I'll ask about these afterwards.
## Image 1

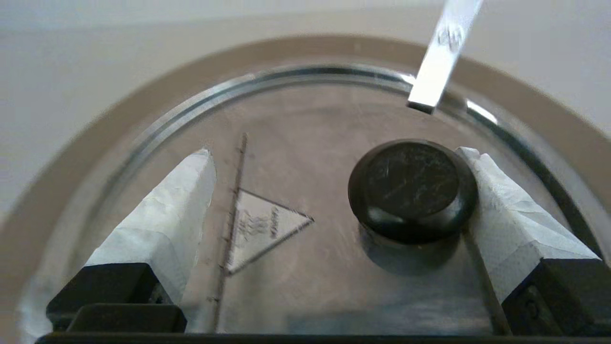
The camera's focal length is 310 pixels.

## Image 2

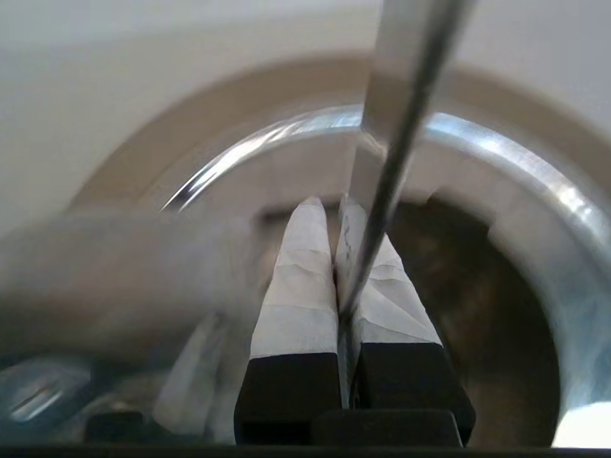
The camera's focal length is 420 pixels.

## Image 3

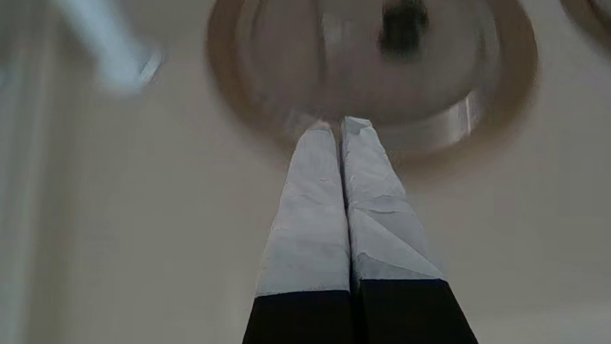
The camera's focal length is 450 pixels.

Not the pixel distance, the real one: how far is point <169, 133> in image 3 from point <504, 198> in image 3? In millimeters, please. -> roughly 294 millimetres
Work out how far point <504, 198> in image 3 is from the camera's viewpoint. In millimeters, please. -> roughly 372 millimetres
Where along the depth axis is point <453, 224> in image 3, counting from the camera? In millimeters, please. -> roughly 363 millimetres
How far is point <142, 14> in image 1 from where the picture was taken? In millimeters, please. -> roughly 269 millimetres
